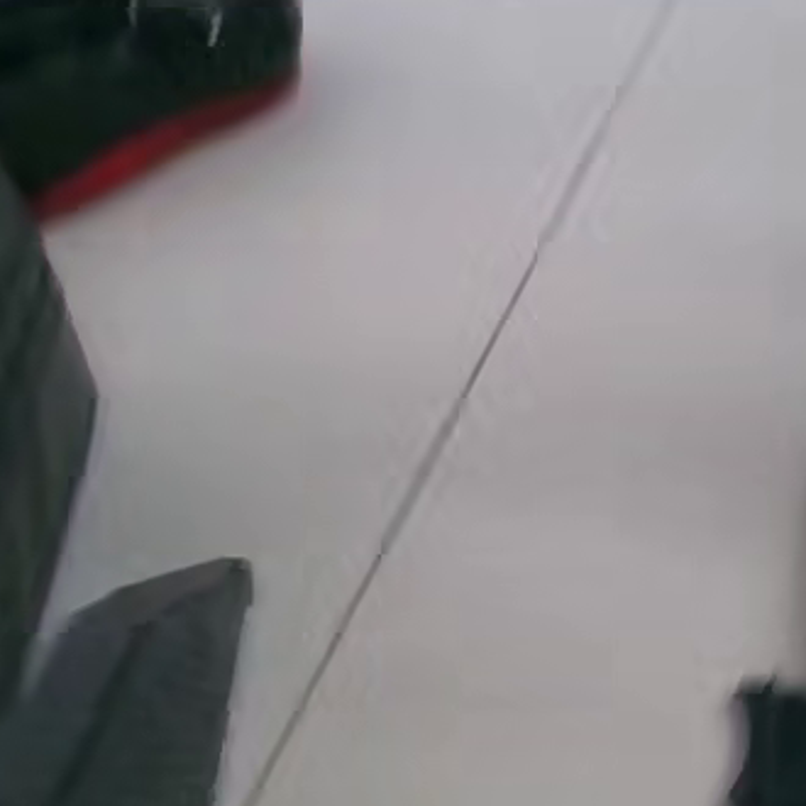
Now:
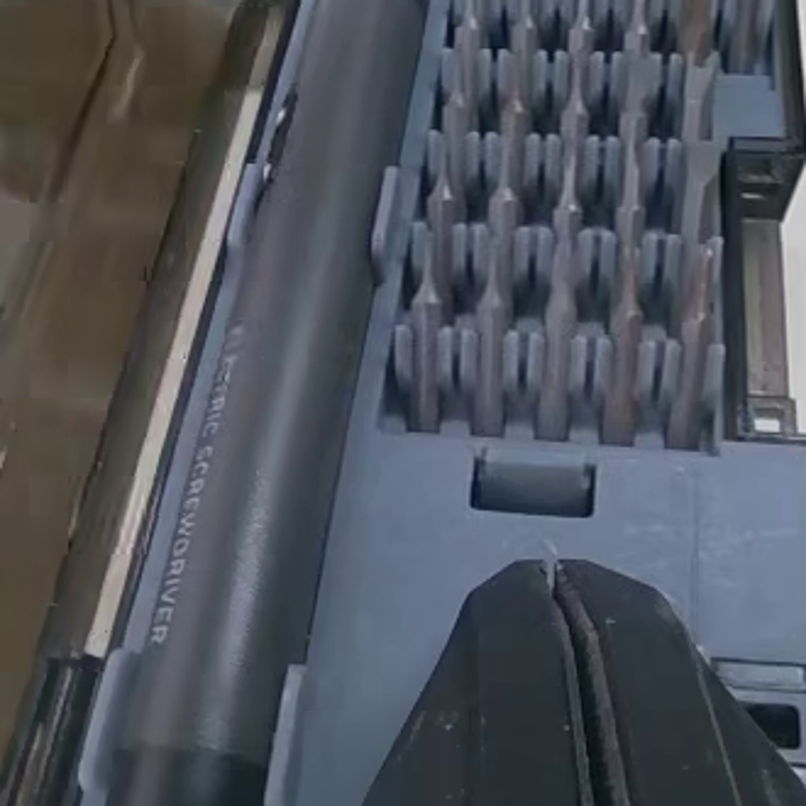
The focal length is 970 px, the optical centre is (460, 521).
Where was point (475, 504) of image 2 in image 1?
out of view
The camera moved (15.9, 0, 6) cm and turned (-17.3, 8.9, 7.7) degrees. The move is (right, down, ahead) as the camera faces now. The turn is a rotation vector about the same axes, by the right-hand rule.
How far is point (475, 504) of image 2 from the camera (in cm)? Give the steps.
In image 1: out of view, so can't triangulate
Depth by eye ≈ 11.5 cm
